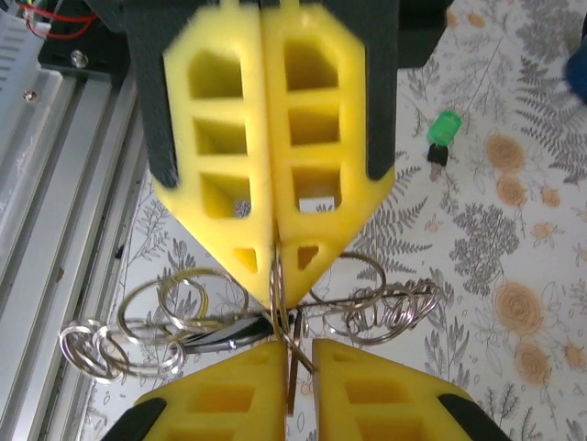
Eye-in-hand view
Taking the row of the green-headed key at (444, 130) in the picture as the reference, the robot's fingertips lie below it.
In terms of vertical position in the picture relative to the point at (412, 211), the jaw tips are further down.
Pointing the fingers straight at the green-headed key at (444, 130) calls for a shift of 0.138 m to the right and 0.007 m up.
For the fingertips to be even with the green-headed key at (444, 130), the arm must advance 0.264 m.
